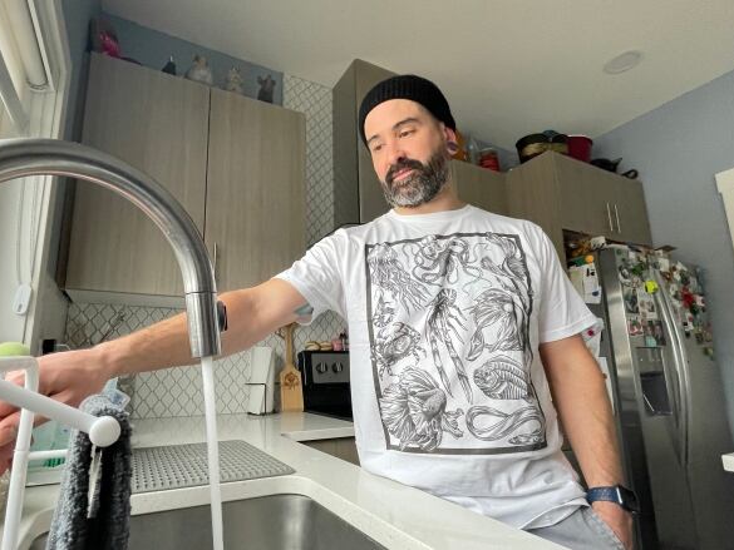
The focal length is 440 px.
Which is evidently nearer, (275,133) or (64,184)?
(64,184)

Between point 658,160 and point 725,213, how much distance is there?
19.3 inches

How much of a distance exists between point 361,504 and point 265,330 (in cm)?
38

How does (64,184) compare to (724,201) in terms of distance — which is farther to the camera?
(724,201)

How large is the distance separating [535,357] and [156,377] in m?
1.45

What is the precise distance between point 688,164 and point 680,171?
0.05 metres

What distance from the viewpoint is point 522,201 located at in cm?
262

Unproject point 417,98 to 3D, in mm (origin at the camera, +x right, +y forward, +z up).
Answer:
(119, 1123, 441)

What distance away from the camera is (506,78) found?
2.51 metres

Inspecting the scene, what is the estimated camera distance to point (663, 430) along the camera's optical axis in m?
2.04

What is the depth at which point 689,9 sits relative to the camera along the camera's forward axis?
2.13m

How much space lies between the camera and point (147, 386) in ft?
5.57

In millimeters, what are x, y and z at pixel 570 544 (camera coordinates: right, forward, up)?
(336, 787, -453)

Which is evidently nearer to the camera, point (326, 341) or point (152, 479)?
point (152, 479)

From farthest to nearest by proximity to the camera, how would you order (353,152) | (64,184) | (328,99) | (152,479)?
1. (328,99)
2. (353,152)
3. (64,184)
4. (152,479)

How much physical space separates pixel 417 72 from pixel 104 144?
1.64 meters

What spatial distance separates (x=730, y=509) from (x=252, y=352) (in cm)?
231

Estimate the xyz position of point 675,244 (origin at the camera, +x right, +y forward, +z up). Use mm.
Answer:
(1750, 2758, 173)

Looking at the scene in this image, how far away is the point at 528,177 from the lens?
2.61 m

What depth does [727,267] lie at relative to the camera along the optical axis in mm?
2572

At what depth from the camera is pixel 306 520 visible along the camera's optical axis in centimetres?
76

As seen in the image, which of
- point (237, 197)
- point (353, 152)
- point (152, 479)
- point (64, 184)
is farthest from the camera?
point (353, 152)

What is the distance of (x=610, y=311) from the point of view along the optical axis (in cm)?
212
